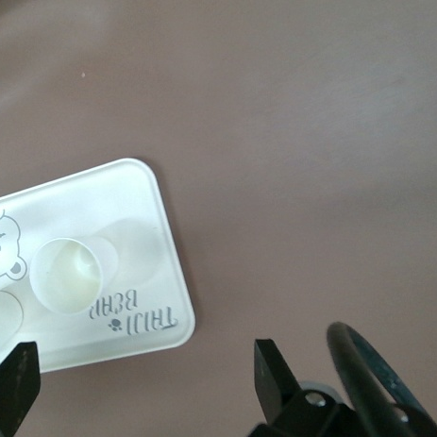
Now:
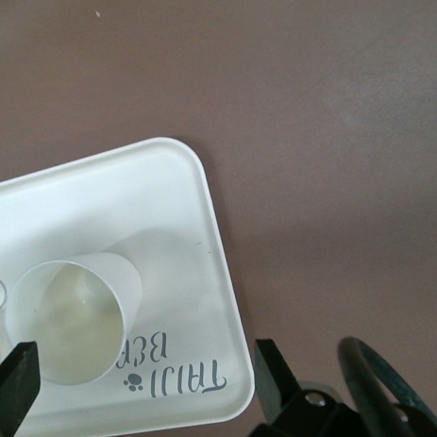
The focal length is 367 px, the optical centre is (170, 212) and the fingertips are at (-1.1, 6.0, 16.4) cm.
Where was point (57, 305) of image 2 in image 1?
[61, 270]
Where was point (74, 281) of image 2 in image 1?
[72, 254]
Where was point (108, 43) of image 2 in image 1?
[90, 95]
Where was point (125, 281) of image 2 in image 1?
[106, 255]
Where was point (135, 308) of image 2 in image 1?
[112, 271]
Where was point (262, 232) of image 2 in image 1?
[197, 219]
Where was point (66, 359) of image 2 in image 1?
[68, 302]
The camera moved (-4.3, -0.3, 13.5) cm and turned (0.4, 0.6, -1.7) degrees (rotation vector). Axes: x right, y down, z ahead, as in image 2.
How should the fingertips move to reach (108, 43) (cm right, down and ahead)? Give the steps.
Match in image 1: (90, 95)
Lens distortion: small
With the camera's turn undone = (90, 95) rotated by (-0.4, -0.6, 1.7) degrees = (90, 95)
Parallax in y = 95 - 43 = 52 px
Pixels from centre = 95 - 212 = -117 px
Depth = (focal length * move down - pixels from centre * move ahead) / parallax = (367 * (-0.3) - (-117) * 13.5) / 52 = (-110.1 - (-1579.5)) / 52 = 1469.4 / 52 = 28.3 cm
Right of the camera: about -4.9 cm
Down from the camera: about -13.2 cm
Offset = (right, down, depth) - fingertips = (-4.9, -13.2, 28.3) - (-1.1, 6.0, 16.4) = (-3.8, -19.2, 11.9) cm
Between the fingers? no
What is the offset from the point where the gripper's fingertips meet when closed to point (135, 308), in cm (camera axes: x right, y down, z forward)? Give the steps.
Match in image 1: (112, 271)
Lens distortion: small
With the camera's turn undone = (112, 271) rotated by (-0.4, -0.6, 1.7) degrees = (106, 272)
Parallax in y = 272 - 308 = -36 px
Pixels from centre = 272 - 212 = 60 px
Depth = (focal length * move down - pixels from centre * move ahead) / parallax = (367 * (-0.3) - 60 * 13.5) / (-36) = (-110.1 - 810) / (-36) = -920.1 / (-36) = 25.6 cm
Right of the camera = (x - centre x) * depth / focal length = (135 - 170) * 25.6 / 367 = -2.4 cm
Down from the camera = (y - centre y) * depth / focal length = (308 - 212) * 25.6 / 367 = 6.7 cm
Offset = (right, down, depth) - fingertips = (-2.4, 6.7, 25.6) - (-1.1, 6.0, 16.4) = (-1.3, 0.7, 9.2) cm
Between the fingers? no
